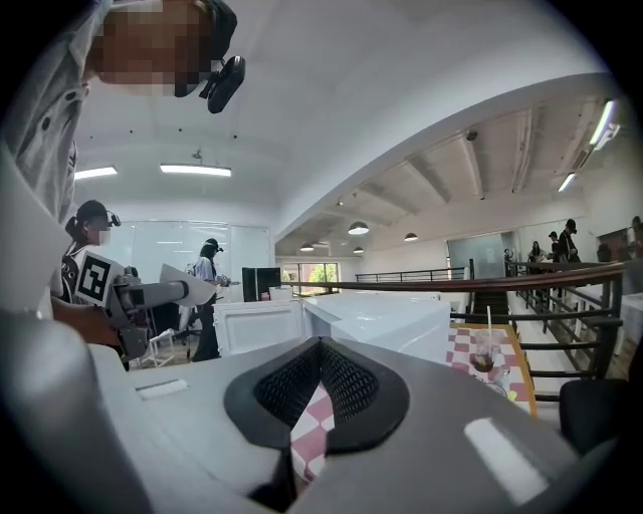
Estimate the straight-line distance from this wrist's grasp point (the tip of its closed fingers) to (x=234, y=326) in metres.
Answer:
0.56

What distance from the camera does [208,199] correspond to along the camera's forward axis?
2831mm

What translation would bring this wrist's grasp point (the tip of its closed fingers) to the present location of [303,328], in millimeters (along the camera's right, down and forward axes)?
(-66, 230, 479)

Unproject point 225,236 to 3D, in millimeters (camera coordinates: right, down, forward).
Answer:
(-2142, -511, 3037)

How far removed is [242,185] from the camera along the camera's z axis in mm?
3212

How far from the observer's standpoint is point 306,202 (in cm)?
232.4

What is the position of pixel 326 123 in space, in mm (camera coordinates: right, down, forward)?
(62, -1999, 1802)

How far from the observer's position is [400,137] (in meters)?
0.99

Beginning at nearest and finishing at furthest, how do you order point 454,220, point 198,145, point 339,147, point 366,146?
point 366,146 → point 339,147 → point 198,145 → point 454,220

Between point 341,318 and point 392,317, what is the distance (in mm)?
104

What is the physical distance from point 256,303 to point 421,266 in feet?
19.47

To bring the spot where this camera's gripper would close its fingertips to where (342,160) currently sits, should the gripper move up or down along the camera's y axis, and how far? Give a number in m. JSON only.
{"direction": "up", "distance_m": 1.231}

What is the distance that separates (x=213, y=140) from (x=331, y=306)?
349.0cm

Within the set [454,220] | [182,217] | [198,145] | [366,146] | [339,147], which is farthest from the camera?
[454,220]

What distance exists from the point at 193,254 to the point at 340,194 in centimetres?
313.4

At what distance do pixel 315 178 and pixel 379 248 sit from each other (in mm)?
4621

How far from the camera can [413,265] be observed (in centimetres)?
521.1

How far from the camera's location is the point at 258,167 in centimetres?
294.0

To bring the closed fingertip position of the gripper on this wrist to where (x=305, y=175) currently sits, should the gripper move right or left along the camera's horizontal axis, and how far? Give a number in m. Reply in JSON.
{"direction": "left", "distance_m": 0.261}

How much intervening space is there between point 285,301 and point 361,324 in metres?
0.39

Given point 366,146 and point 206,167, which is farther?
point 206,167

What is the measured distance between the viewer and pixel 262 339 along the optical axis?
1.772 ft

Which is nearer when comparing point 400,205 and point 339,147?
point 339,147

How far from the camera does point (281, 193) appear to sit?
3.37m

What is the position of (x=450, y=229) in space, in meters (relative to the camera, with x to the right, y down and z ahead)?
(4.405, -1.027, 4.240)

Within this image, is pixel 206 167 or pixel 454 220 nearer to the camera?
pixel 206 167

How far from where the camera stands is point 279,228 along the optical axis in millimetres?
3438
